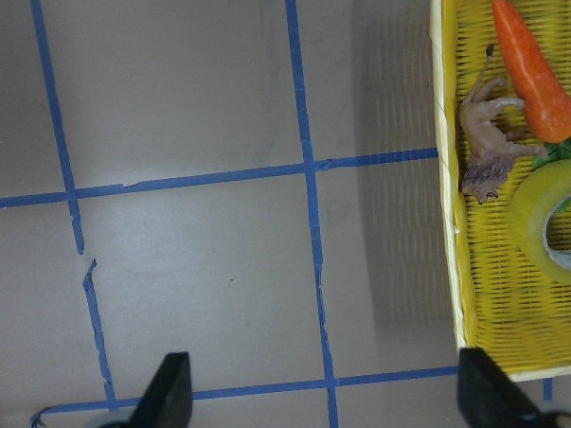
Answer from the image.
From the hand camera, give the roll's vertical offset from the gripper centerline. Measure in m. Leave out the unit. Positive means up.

+0.050

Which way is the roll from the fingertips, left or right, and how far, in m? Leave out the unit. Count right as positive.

+0.222

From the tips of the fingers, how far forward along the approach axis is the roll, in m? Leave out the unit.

0.231

